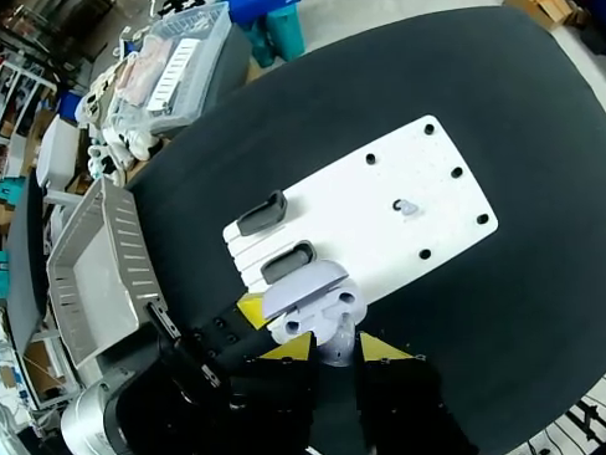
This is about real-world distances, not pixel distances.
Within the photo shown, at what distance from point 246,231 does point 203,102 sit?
411mm

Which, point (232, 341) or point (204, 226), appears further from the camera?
point (204, 226)

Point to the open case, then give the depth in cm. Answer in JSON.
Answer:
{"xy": [307, 302], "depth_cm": 12.9}

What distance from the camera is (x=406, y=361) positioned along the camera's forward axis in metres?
0.08

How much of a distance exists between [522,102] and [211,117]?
0.46 meters

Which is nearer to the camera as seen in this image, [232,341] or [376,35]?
[232,341]

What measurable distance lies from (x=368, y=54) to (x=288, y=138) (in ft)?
0.56

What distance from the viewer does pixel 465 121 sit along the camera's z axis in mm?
263

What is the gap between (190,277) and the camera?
0.34 m

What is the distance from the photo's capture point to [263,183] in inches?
12.72

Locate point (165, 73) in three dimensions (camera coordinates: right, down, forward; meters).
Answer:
(-0.385, -0.411, 0.550)

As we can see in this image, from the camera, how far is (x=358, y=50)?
0.31 metres

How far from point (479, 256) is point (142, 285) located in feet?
1.45

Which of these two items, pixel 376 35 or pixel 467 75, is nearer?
pixel 467 75

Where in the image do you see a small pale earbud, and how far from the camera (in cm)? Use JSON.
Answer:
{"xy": [334, 352], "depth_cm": 10.7}

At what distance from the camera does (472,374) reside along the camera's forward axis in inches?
9.29

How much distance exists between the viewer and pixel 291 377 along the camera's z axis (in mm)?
78

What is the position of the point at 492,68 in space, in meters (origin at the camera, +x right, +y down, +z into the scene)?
(0.264, -0.238, 0.254)

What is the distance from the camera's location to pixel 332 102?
0.31 m
